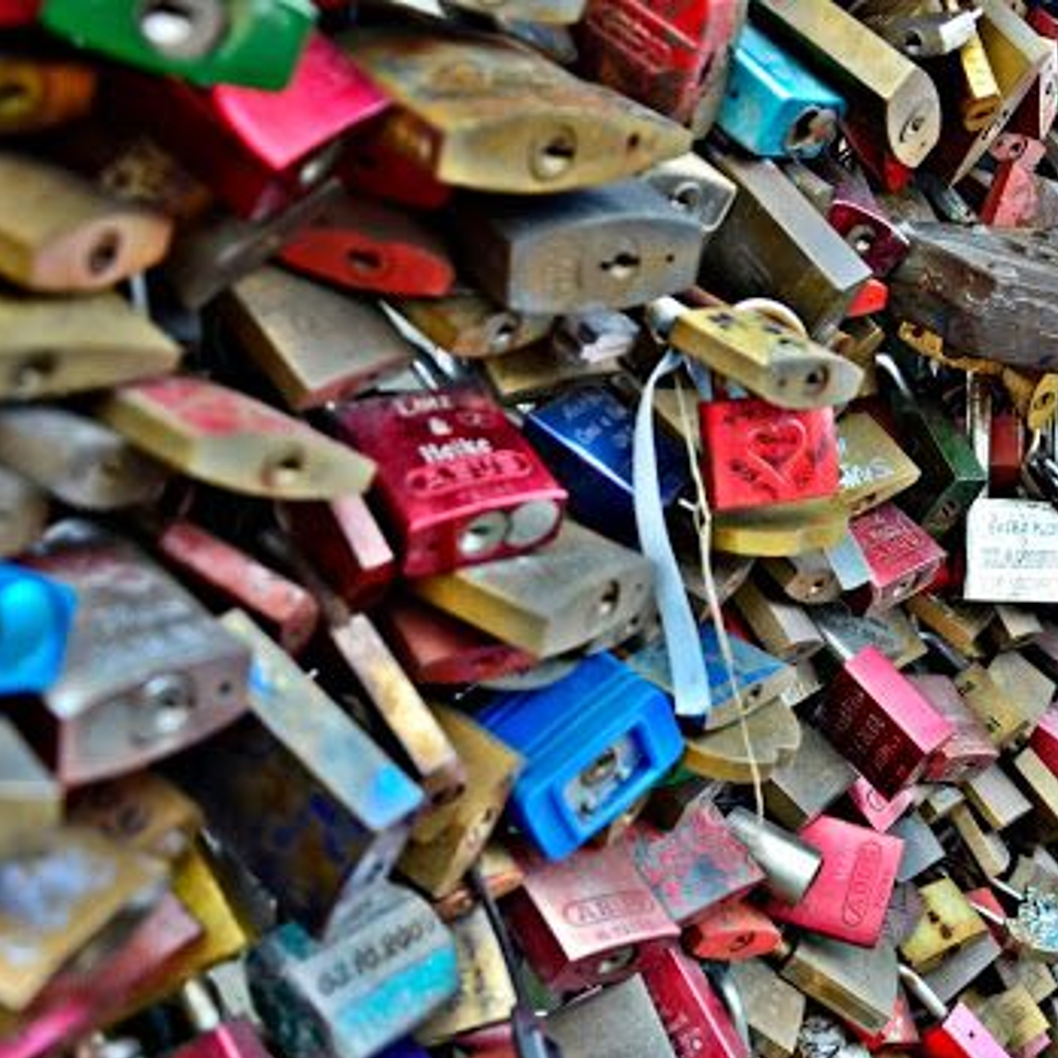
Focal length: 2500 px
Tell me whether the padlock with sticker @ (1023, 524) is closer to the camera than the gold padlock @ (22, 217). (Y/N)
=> N
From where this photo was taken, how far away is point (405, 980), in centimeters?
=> 52.2 centimeters
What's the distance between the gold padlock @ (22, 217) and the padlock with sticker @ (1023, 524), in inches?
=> 14.6 inches
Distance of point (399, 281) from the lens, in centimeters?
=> 51.6 centimeters
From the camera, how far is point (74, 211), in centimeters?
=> 45.1 centimeters
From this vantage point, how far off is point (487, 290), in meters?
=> 0.525 meters
